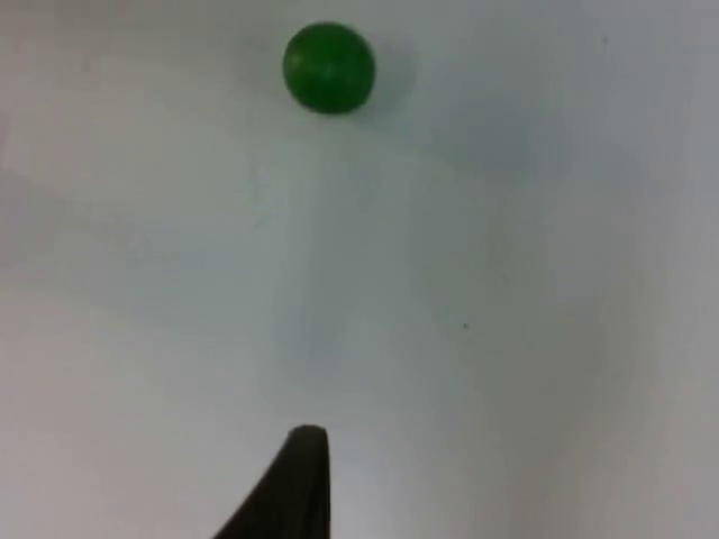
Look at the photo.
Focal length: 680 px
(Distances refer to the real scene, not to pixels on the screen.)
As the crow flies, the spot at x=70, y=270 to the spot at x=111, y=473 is 10 centimeters.
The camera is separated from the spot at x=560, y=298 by 34 centimeters.
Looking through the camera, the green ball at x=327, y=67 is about 32 centimeters away.
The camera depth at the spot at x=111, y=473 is 33 centimeters.
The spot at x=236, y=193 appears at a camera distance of 35 centimeters.
